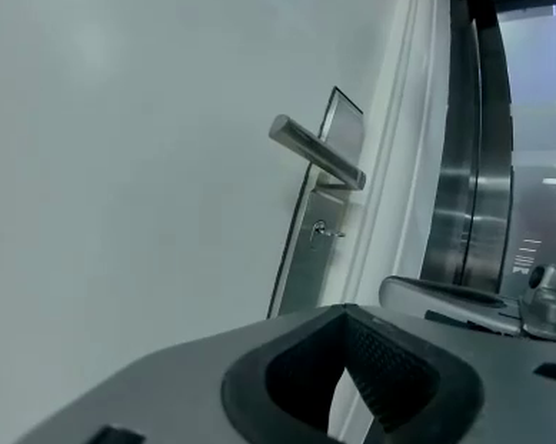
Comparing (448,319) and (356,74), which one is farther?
(356,74)

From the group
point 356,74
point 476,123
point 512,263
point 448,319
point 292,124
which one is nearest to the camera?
point 448,319

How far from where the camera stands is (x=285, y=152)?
0.24m

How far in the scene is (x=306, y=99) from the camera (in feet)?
0.80

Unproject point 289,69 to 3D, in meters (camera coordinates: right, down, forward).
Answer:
(0.005, -0.181, 0.224)

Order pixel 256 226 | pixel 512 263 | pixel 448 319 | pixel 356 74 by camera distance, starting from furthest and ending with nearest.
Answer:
pixel 512 263
pixel 356 74
pixel 256 226
pixel 448 319

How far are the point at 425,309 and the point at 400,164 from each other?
10.62 inches

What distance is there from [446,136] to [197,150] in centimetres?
63.8

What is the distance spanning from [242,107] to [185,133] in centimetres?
6.3

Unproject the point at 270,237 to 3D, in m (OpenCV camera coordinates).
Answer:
(-0.008, 0.018, 0.247)

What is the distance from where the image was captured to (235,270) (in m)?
0.23

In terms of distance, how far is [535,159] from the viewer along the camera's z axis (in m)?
0.30

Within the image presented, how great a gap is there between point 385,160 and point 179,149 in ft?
0.89

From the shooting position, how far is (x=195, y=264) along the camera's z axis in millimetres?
208

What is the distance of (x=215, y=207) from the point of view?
0.21m

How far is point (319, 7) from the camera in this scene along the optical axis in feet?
0.73

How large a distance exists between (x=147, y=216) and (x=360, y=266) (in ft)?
0.85

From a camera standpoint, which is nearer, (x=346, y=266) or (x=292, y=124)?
(x=292, y=124)

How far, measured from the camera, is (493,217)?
386 mm

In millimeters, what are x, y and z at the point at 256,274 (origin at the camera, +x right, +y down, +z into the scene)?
(-25, 59, 244)

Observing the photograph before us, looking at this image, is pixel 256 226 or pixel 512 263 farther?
pixel 512 263

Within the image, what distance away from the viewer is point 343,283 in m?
0.28

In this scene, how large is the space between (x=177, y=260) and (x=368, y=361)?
17.7 centimetres
